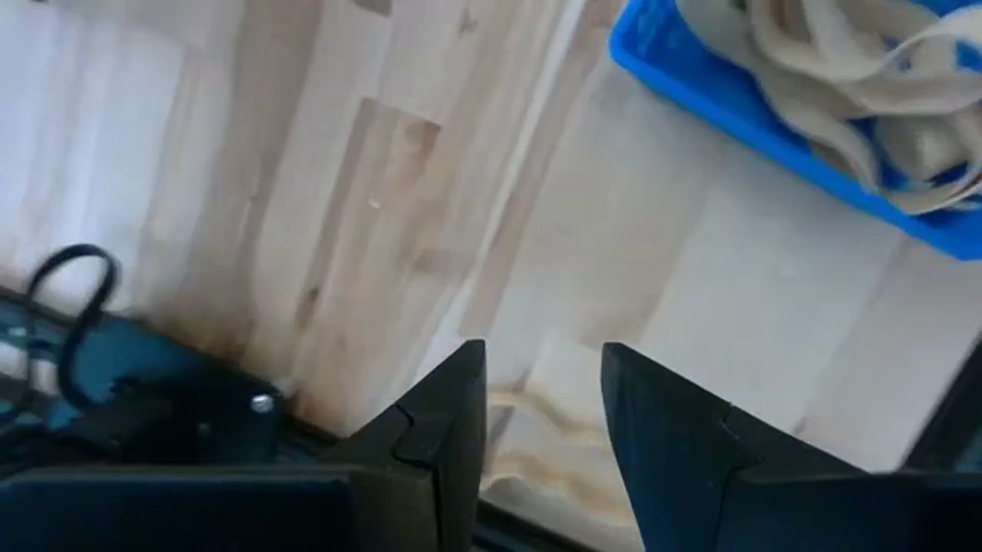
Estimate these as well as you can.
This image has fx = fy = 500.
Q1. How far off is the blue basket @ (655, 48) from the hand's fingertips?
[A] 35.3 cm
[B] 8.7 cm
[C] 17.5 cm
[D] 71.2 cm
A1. [C]

